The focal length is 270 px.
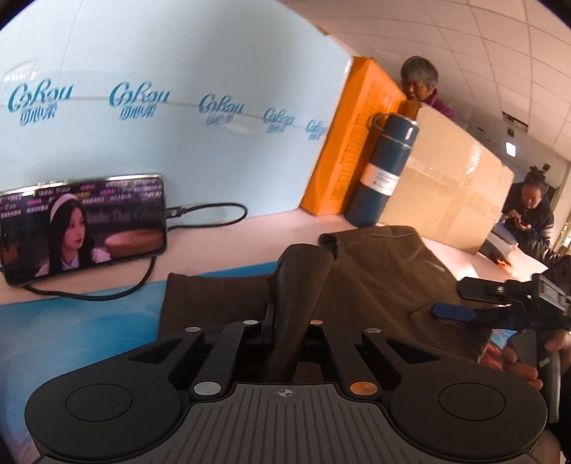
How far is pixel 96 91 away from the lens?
0.14 metres

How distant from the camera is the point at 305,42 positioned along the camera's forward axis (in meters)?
0.25

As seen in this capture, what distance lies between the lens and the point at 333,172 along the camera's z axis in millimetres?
422

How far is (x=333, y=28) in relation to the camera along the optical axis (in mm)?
3321

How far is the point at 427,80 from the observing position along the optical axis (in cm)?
96.5

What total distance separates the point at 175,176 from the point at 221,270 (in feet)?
0.34

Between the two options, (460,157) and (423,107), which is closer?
(423,107)

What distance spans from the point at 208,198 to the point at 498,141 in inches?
251.15

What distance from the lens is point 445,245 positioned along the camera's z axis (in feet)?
2.05

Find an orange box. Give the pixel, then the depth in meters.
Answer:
(350, 143), 0.415 meters

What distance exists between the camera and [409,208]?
1.807ft

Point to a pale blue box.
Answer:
(178, 107)

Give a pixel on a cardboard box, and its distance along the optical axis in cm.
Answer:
(446, 186), 53.1 cm

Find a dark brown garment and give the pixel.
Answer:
(378,282)

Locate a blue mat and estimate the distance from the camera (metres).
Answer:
(71, 321), 0.136 metres

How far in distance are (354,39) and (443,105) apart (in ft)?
12.66

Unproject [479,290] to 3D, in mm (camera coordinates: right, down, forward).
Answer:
(158, 37, 175)

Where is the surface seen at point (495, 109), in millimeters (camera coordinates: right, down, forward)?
(3771, -2458, 3216)

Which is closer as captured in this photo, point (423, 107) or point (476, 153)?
point (423, 107)

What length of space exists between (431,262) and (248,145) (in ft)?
1.09

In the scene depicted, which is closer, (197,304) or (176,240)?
(197,304)

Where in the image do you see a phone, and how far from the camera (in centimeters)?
(82, 228), 17.0 centimeters

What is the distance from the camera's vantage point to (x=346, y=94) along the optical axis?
1.207 feet
